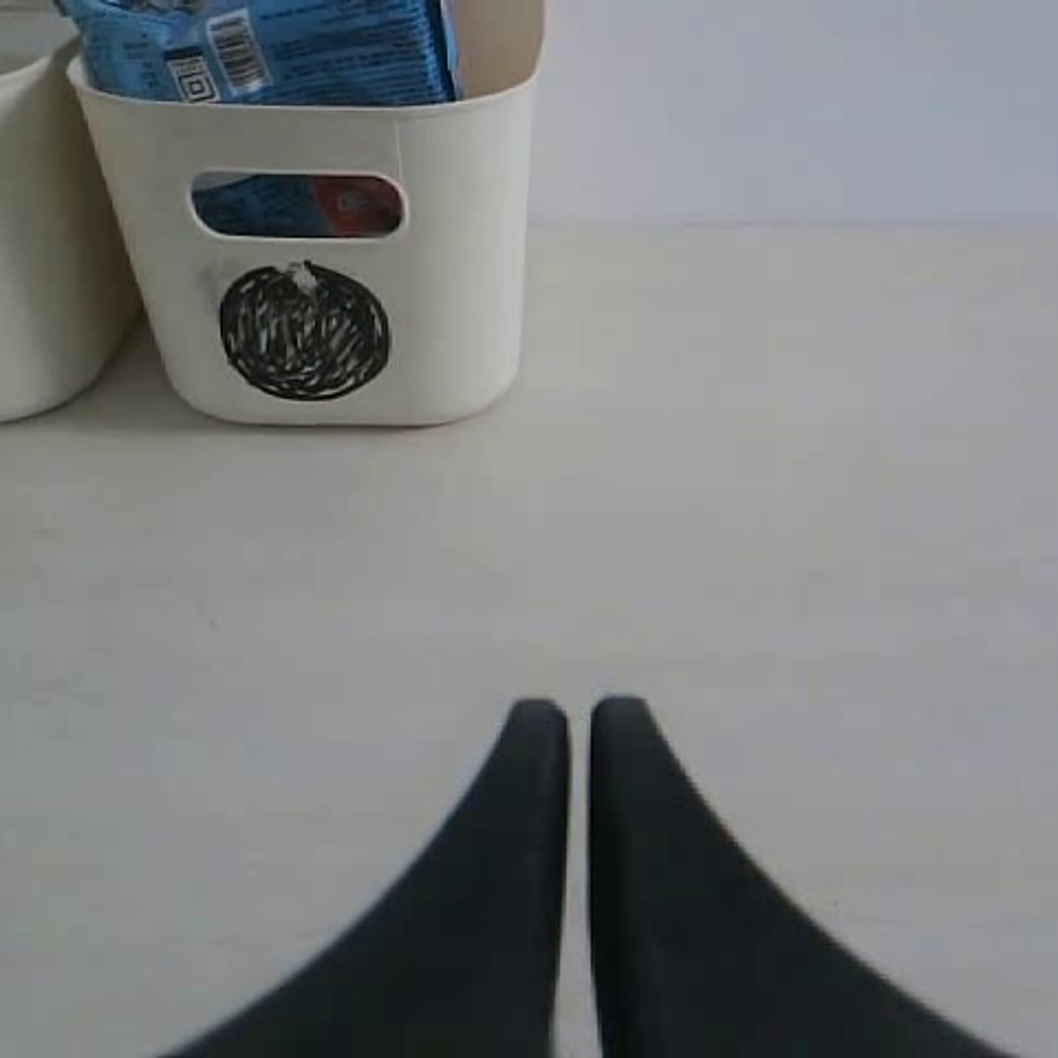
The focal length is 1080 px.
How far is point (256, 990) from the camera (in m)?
0.272
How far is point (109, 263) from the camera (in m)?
0.483
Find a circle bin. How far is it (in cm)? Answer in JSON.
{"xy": [413, 347], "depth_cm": 44.5}
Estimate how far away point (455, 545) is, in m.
0.411
